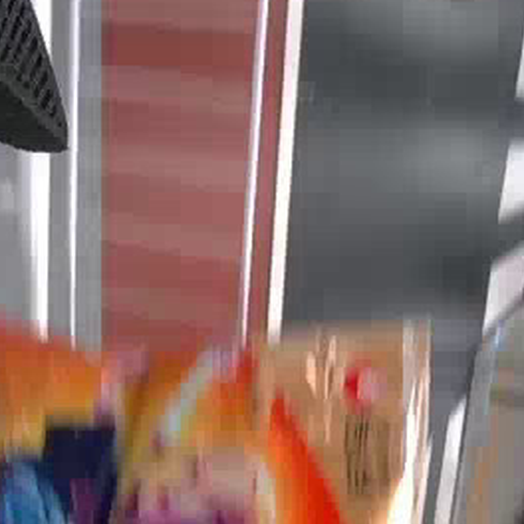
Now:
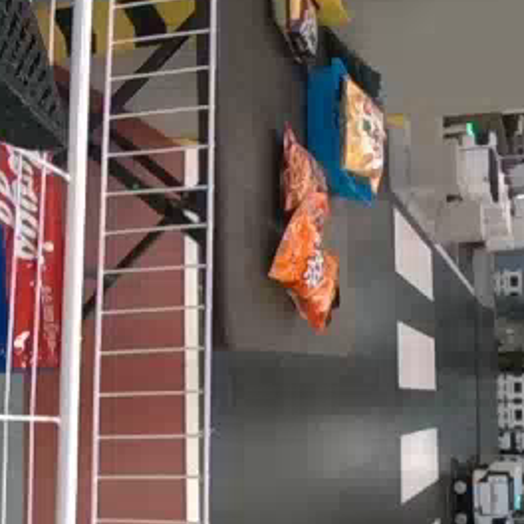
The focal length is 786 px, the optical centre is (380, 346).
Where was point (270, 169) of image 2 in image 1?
out of view
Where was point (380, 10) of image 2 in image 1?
out of view
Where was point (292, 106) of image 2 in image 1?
out of view
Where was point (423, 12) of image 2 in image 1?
out of view
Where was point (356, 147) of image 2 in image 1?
out of view
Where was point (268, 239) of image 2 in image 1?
out of view
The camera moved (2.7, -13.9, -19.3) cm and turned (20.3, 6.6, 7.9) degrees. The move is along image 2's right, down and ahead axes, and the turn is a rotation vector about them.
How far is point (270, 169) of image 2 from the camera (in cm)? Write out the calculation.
Same point in image 1: out of view, so can't triangulate
Depth by eye ≈ 141.0 cm
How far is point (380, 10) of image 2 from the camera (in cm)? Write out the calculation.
Same point in image 1: out of view, so can't triangulate
Depth by eye ≈ 188.4 cm
